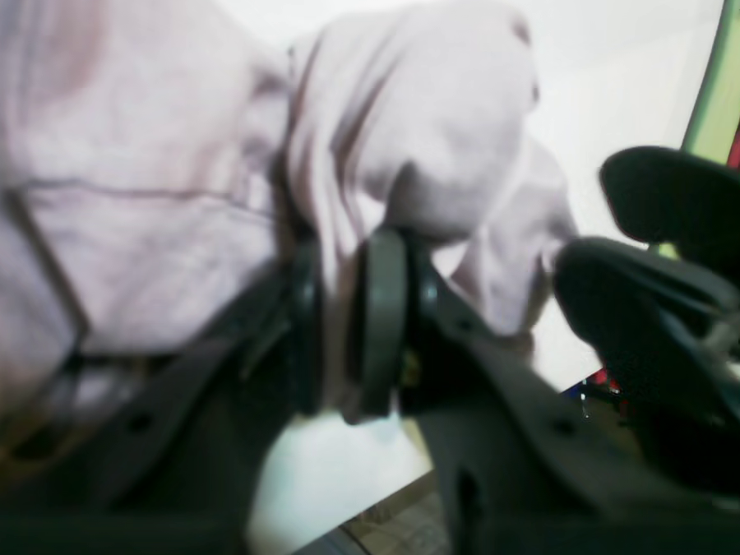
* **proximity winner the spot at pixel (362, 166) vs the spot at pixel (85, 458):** spot at pixel (85, 458)
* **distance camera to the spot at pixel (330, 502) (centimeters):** 21.8
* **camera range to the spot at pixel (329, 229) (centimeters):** 10.9
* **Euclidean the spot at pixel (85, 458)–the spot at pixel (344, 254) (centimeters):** 6.9
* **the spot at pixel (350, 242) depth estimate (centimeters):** 11.0
